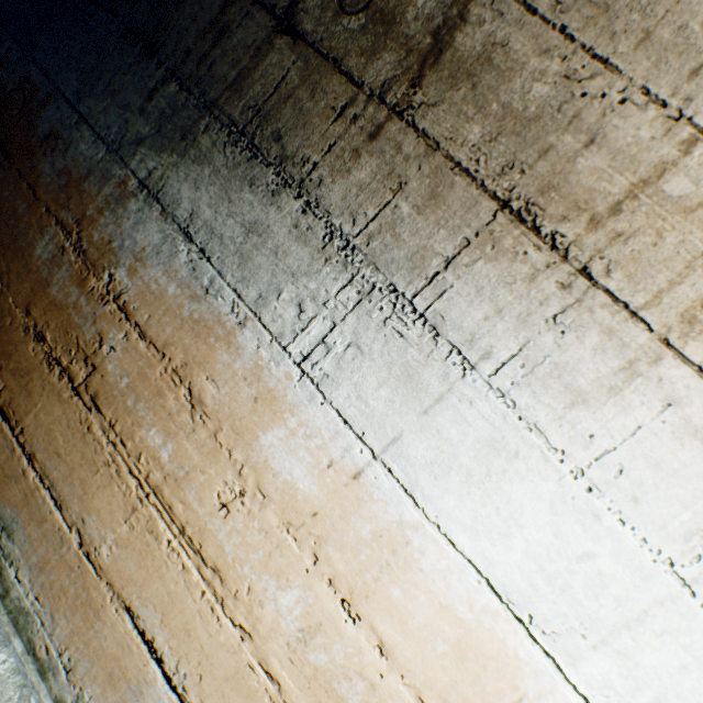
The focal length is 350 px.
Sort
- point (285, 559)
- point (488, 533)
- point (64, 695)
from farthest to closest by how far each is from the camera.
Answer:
point (64, 695)
point (285, 559)
point (488, 533)

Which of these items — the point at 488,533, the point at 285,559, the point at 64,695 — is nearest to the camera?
the point at 488,533

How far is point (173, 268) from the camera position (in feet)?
3.72

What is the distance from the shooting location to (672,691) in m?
0.75

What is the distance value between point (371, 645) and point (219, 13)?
1913mm

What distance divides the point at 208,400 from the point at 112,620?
0.80 meters

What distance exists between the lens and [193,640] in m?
1.06

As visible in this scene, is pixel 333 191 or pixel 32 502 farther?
pixel 32 502

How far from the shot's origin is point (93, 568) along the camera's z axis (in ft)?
3.84

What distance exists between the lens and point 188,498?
109 cm

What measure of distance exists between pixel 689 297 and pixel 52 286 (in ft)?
6.15

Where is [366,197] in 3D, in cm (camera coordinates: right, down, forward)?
(4, -43, 97)

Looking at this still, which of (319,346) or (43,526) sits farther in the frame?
(43,526)

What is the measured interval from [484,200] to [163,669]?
1.65m

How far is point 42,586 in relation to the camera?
4.03ft

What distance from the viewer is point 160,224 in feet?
3.78

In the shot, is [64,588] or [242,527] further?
[64,588]

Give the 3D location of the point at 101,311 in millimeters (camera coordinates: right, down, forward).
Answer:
(-857, -137, 1205)

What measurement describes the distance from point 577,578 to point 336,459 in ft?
2.05

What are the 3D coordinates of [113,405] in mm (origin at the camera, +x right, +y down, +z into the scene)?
(-795, 182, 1176)

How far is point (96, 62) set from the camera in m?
1.25

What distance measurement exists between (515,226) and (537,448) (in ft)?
1.77

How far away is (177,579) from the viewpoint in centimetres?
109
